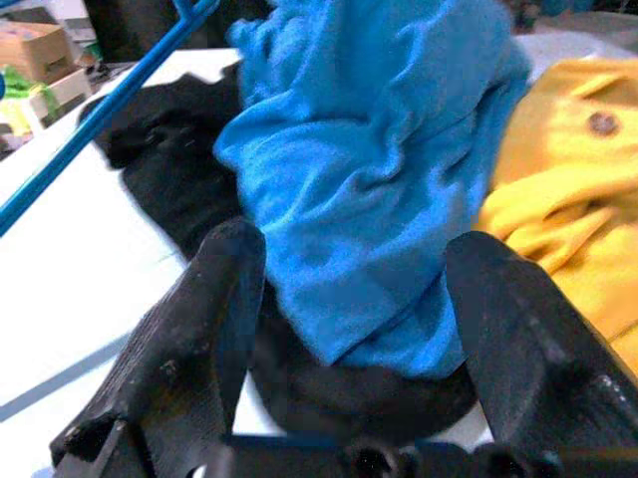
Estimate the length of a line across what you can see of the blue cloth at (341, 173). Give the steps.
Actual size ≈ 14.0 cm
Edges: (221, 159), (486, 192)
Size in pixels = √((486 - 221)² + (192 - 159)²) = 267 px
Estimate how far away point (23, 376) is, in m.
0.20
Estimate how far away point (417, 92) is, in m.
0.19
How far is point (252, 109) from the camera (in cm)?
21.8
